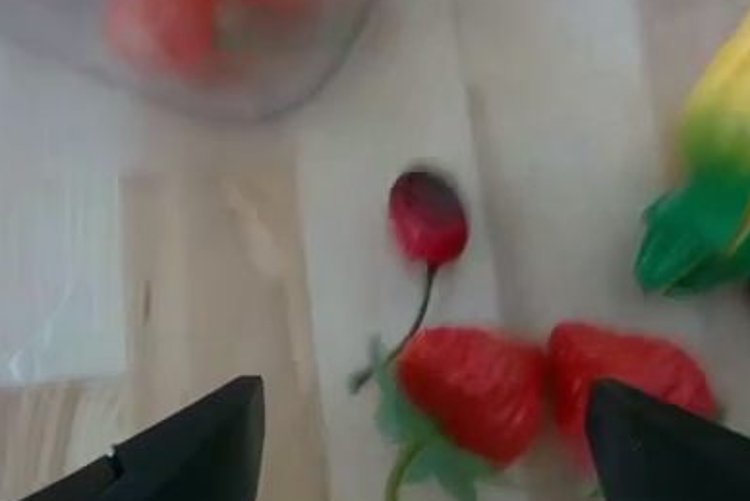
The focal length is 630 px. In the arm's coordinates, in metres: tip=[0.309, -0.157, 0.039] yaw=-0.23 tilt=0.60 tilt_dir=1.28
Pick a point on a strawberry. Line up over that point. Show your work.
Strawberry: at (470, 372)
Going straight down, the gripper lands at: (419, 410)
Offset right in the picture ≈ 0.010 m
Offset up in the picture ≈ 0.006 m
Picture right, in the arm's axes = (cos(yaw), sin(yaw)) = (cos(-0.23), sin(-0.23)) = (0.974, -0.228)
Picture up, in the arm's axes = (-sin(yaw), cos(yaw)) = (0.228, 0.974)
Move = offset right × picture right + offset up × picture up = 0.010 × (0.974, -0.228) + 0.006 × (0.228, 0.974) = (0.011, 0.004) m
Target = tip + move = (0.309, -0.157) + (0.011, 0.004) = (0.320, -0.153) m
Length of the move = √(0.011² + 0.004²) = 0.012 m
Already lined up (within 0.02 m)? 0.012 < 0.02, so yes
